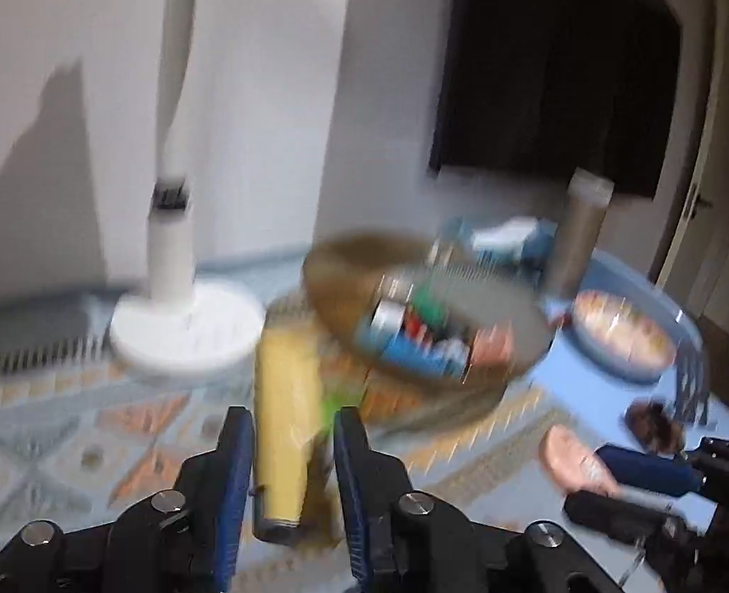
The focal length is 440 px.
What is the depth value of the point at (x=290, y=159), in m? Number only. 0.506
Quick one: depth of the point at (x=557, y=235), in m? Number only. 0.635
how far between the point at (x=466, y=374) and the yellow case at (x=285, y=437)
(in m) Number only. 0.237
Which is further off, the point at (x=391, y=436) or the yellow case at (x=285, y=437)? point at (x=391, y=436)
Which is closer: the point at (x=199, y=465), the point at (x=466, y=374)? point at (x=199, y=465)
What is the distance between the camera and the point at (x=213, y=98), in m? Number only. 0.412
distance the point at (x=213, y=98) and the point at (x=290, y=159)
(in m) Number only. 0.126
Estimate depth: the point at (x=635, y=260). (in m) Number only. 1.580
